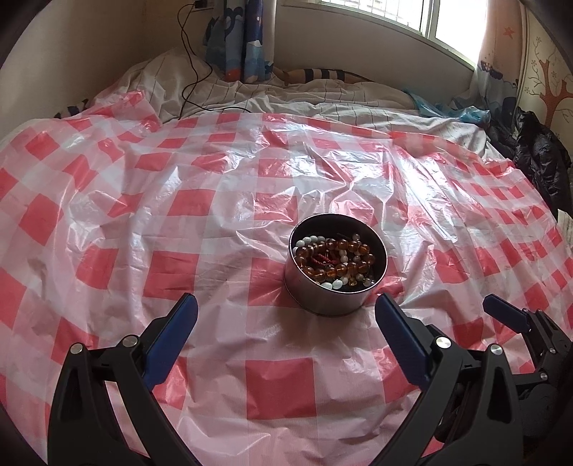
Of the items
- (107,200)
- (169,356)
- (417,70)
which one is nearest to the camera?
(169,356)

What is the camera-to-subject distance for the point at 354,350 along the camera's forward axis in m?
0.167

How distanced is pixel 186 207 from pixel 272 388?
228mm

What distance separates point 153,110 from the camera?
1.472ft

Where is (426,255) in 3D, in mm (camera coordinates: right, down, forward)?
(177, 26, 235)

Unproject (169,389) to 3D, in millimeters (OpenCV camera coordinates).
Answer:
(-99, 134, 135)

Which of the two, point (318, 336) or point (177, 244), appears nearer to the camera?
point (318, 336)

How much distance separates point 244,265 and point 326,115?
0.521 m

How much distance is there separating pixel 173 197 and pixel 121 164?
16.4 centimetres

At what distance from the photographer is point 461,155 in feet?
1.584

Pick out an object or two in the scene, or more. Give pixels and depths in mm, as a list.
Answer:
- round metal tin (337, 265): 197 mm
- red-and-white checked plastic sheet (251, 171): 346 mm

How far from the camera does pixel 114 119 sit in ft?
1.112

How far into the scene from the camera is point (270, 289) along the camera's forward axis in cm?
21.2

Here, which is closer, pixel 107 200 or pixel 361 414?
pixel 361 414

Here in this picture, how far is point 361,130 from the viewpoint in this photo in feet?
1.651

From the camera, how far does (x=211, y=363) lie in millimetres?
158

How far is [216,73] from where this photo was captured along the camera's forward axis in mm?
599

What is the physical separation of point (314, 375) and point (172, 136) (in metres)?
0.522
